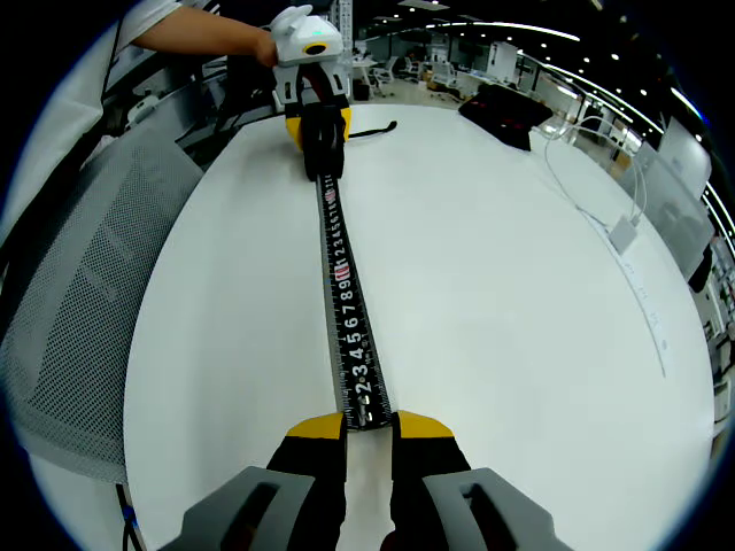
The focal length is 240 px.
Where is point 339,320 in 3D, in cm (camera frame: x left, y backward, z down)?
(2.0, -15.0, 1.8)

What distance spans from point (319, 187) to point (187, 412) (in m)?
0.240

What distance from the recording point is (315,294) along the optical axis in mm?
172

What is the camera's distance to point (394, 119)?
391 millimetres

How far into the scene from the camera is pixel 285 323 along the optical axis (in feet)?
0.521

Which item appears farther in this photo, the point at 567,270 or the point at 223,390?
the point at 567,270

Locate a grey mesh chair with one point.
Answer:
(82, 288)

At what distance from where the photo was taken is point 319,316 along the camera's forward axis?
0.163m

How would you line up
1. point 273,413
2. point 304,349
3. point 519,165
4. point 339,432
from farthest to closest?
point 519,165, point 304,349, point 273,413, point 339,432

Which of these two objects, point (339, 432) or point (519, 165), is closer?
point (339, 432)

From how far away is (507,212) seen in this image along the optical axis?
235mm

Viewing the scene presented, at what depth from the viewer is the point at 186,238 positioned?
20.7 centimetres

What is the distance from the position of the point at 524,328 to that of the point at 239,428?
0.696 ft

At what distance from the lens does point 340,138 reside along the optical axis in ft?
0.725

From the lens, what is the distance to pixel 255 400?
0.425 feet

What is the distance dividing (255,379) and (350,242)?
0.424 ft

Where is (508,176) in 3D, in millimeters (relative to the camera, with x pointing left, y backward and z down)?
(-200, -287, -169)

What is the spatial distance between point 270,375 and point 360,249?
118 mm
